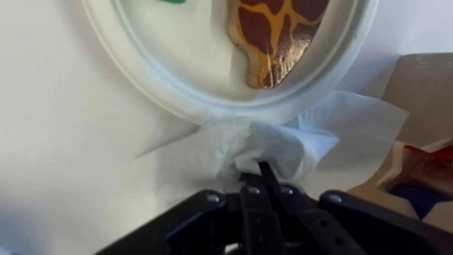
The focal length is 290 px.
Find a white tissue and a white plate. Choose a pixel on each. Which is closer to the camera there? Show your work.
White tissue: at (350, 125), depth ~ 17.2 cm
White plate: at (172, 50), depth ~ 14.3 cm
Compare the depths: 14.3 < 17.2
Answer: white plate
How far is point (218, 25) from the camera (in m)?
0.147
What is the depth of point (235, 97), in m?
0.157
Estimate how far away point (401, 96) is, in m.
0.184
